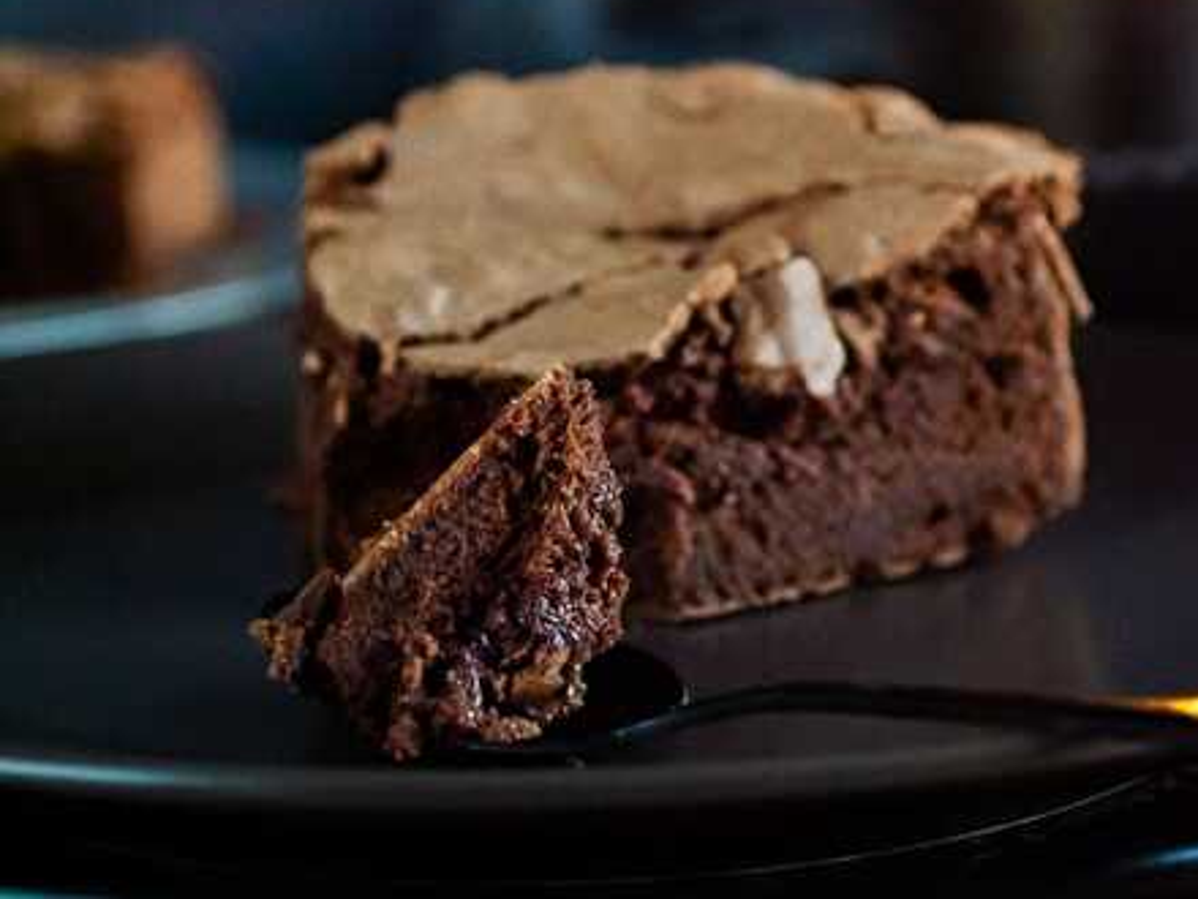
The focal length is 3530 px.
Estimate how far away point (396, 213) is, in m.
0.383
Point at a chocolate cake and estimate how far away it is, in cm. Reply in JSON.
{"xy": [706, 317], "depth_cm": 35.5}
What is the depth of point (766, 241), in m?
0.364
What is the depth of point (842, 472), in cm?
36.7
